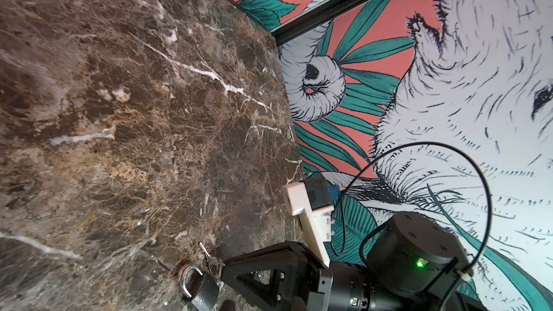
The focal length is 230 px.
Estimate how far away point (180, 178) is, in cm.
23.9
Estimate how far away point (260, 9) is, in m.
0.514
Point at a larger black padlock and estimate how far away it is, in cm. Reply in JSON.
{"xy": [202, 296], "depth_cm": 22.4}
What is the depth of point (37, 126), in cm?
14.5
